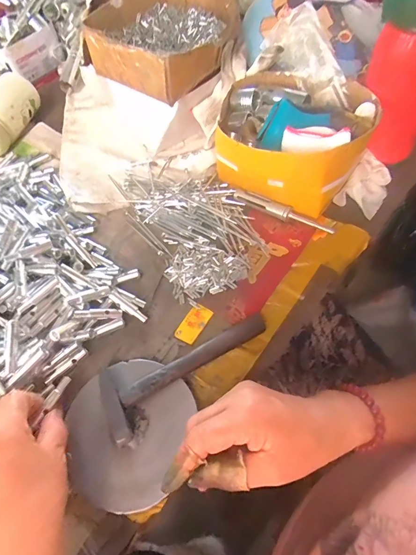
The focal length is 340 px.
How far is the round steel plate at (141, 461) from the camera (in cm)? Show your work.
Opposite edges: (129, 359), (128, 515)
Physical size across the line of sight ≈ 14.4 cm
Apparent size = √((129 − 128)² + (515 − 359)²) = 156 px
Depth = focal length × physical size ÷ apparent size = 340 × 14.4 ÷ 156 = 31.4 cm
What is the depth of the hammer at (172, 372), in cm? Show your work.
Opposite edges: (111, 439), (260, 314)
Physical size across the line of sight ≈ 19.4 cm
Apparent size = √((260 − 111)² + (439 − 314)²) = 194 px
Depth = focal length × physical size ÷ apparent size = 340 × 19.4 ÷ 194 = 34.0 cm
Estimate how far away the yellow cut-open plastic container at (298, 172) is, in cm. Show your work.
Opposite edges: (222, 104), (359, 160)
Physical size across the line of sight ≈ 18.9 cm
Apparent size = √((359 − 222)² + (160 − 104)²) = 148 px
Depth = focal length × physical size ÷ apparent size = 340 × 18.9 ÷ 148 = 43.4 cm
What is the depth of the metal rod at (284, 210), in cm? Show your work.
Opposite edges: (233, 193), (334, 233)
Physical size across the line of sight ≈ 13.7 cm
Apparent size = √((334 − 233)² + (233 − 193)²) = 109 px
Depth = focal length × physical size ÷ apparent size = 340 × 13.7 ÷ 109 = 42.7 cm
